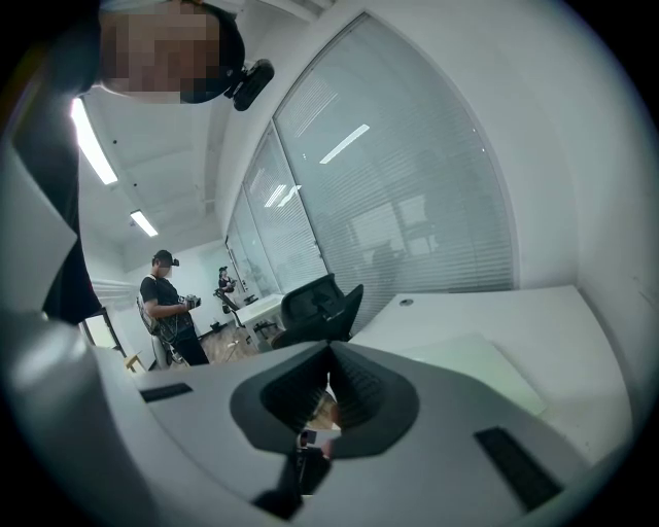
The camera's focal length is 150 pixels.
> distance the surface at (235, 330) and the surface at (246, 301)
Tell me briefly.
About 1.13 m apart.
> Is it more than 0.42 m from the camera to the surface at (330, 324)? Yes or no?
yes
> Tell me the distance between the camera and the surface at (278, 214). Tell me briefly.
Its depth is about 1.38 m.
> The surface at (320, 142) is how far from the camera? Tell me briefly.
Approximately 0.80 m.
> The surface at (330, 324) and the surface at (278, 214): distance? Tell me briefly.
That's roughly 1.13 m.
> What depth does the camera see the surface at (235, 330) at? Tell me briefly.
3.12 m.
> What is the distance between the camera and the surface at (194, 253)? Tell me briefly.
Maybe 3.22 m.
